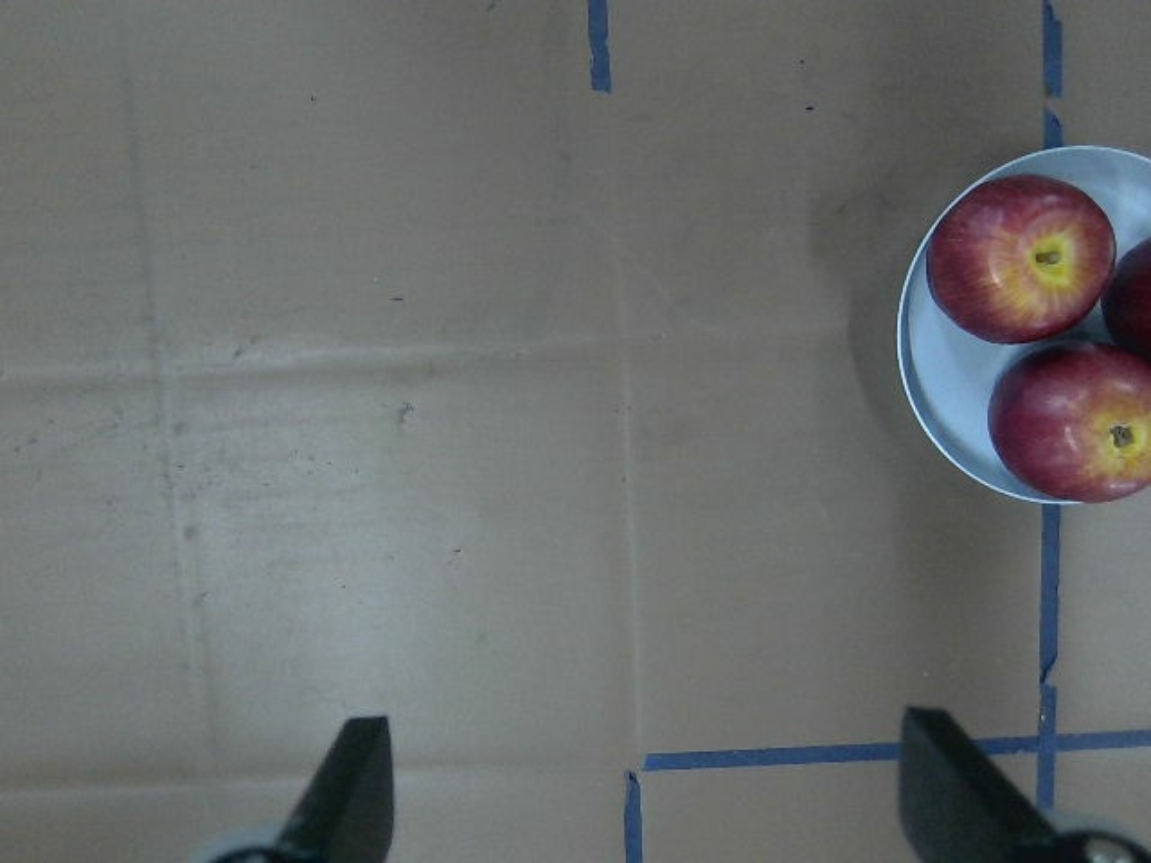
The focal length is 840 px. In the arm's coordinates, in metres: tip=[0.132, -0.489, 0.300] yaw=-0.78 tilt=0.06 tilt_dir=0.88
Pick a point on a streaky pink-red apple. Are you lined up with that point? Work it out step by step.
Streaky pink-red apple: at (1020, 256)
Spot straight below the gripper: (609, 515)
Gap right in the picture ≈ 0.185 m
Gap up in the picture ≈ 0.123 m
Picture right, in the arm's axes = (cos(yaw), sin(yaw)) = (cos(-0.78), sin(-0.78)) = (0.711, -0.703)
Picture up, in the arm's axes = (-sin(yaw), cos(yaw)) = (0.703, 0.711)
Move = gap right * picture right + gap up * picture up = 0.185 * (0.711, -0.703) + 0.123 * (0.703, 0.711) = (0.218, -0.043) m
Target = tip + move = (0.132, -0.489) + (0.218, -0.043) = (0.350, -0.532) m
Length of the move = sqrt(0.218^2 + (-0.043)^2) = 0.222 m
Lined up (within 0.02 m)? 0.222 >= 0.02, so no
